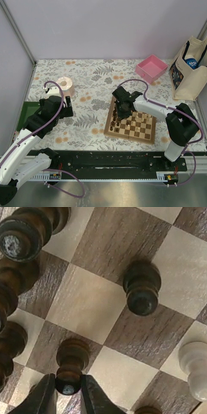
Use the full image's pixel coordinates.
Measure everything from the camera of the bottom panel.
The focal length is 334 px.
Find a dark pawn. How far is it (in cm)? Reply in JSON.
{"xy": [72, 356], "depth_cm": 15.7}
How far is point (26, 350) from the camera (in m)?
0.167
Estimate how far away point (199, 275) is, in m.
0.134
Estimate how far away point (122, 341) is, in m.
0.156
